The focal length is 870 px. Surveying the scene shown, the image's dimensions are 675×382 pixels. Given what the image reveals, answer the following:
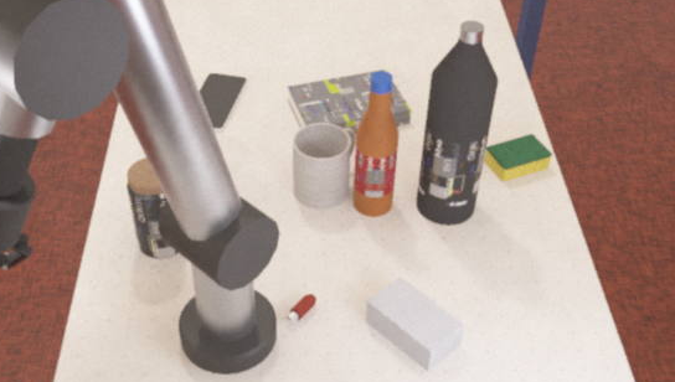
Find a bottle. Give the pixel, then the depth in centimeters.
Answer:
(457, 129), 116.7 centimeters

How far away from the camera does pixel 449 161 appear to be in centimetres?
120.6

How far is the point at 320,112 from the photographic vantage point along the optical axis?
143.4 cm

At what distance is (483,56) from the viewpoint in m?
1.125

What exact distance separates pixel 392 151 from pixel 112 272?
42.9 cm

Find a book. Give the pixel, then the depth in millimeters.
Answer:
(340, 102), 1456 millimeters

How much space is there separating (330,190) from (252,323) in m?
0.277

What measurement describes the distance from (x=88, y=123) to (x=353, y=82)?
1561 millimetres

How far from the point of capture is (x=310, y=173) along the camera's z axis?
126.0 centimetres

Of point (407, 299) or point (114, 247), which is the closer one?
point (407, 299)

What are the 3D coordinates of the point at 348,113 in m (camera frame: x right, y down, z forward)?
(0.017, -0.128, 1.434)

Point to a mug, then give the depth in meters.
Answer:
(321,175), 1.259 meters

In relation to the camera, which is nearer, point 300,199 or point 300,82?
point 300,199

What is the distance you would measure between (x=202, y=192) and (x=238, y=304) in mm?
205

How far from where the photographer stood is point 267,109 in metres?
1.485

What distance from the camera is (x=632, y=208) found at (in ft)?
8.443

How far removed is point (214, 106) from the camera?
147.6 cm

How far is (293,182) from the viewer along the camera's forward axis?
1316 millimetres

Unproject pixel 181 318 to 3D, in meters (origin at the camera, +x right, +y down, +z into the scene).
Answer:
(-0.200, 0.163, 1.099)

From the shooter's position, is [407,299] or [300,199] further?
[300,199]
